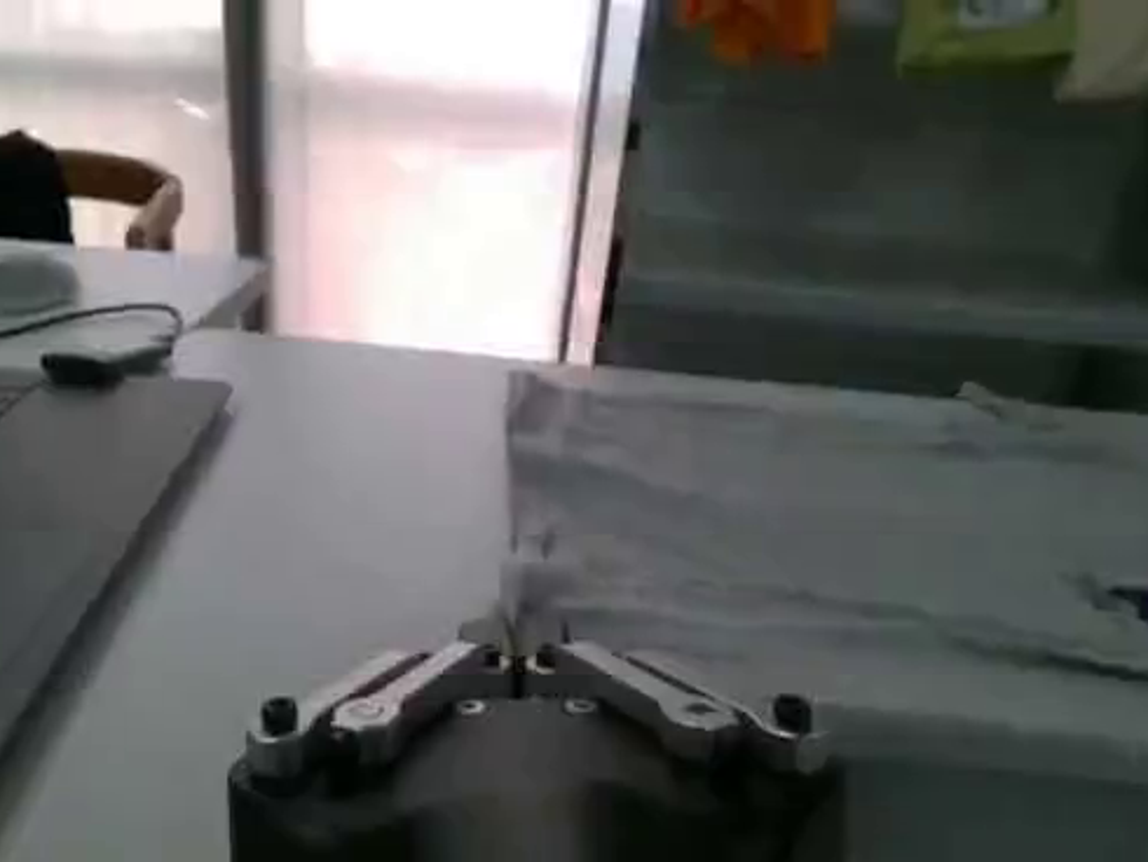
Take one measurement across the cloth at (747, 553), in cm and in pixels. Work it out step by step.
Physical size ~ 27.0 cm
Opposite edges: (513, 528), (1131, 596)
Size in pixels = sqrt((1131 - 513)**2 + (596 - 528)**2) = 622 px
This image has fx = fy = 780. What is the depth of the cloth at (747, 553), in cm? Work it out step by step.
Distance from the camera = focal length * physical size / size in pixels = 780 * 27.0 / 622 = 33.9 cm
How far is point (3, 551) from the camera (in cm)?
29.2
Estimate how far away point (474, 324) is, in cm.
169.9
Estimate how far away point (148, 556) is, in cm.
31.6
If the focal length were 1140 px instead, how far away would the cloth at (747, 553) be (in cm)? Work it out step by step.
Distance from the camera = focal length * physical size / size in pixels = 1140 * 27.0 / 622 = 49.5 cm
